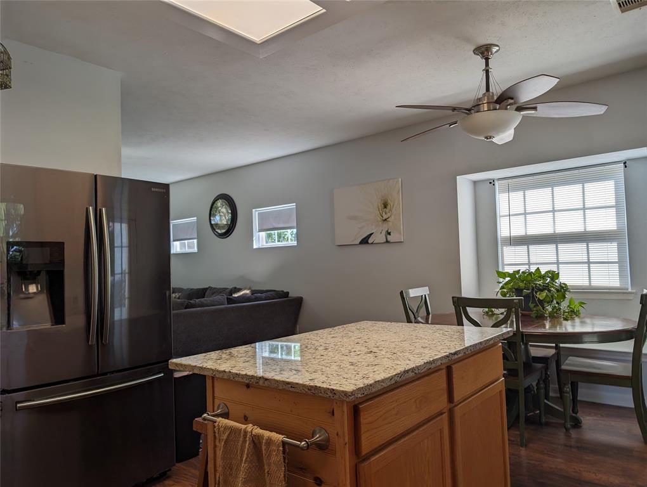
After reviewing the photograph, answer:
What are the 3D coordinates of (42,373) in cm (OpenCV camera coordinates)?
(-136, 63, 221)

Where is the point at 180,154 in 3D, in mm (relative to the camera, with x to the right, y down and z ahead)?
(-1753, -1092, 5602)

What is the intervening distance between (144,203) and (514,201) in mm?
3449

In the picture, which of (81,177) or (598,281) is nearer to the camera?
(81,177)

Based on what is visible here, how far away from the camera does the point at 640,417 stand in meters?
2.87

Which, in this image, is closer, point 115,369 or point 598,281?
point 115,369

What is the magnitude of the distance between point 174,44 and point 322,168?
2877 mm

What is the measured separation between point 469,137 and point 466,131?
64.4 inches

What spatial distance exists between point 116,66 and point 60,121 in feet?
1.81

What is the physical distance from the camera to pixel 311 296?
5.62 metres

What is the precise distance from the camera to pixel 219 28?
2564mm

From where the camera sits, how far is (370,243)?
16.6 feet

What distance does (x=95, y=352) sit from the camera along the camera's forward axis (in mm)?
2404

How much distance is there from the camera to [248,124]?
177 inches

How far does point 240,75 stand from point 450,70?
1538 millimetres

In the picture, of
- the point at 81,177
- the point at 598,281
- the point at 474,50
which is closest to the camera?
the point at 81,177

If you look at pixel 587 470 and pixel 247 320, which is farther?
pixel 247 320

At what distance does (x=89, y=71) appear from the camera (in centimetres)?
306

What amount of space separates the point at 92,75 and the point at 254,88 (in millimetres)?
1130

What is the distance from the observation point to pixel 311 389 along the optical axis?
1115 mm

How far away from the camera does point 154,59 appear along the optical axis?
3.02 meters

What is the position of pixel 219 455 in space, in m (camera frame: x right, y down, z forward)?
(-0.29, 0.59, 1.28)

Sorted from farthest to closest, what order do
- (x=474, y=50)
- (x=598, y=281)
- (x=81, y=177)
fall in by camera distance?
1. (x=598, y=281)
2. (x=474, y=50)
3. (x=81, y=177)
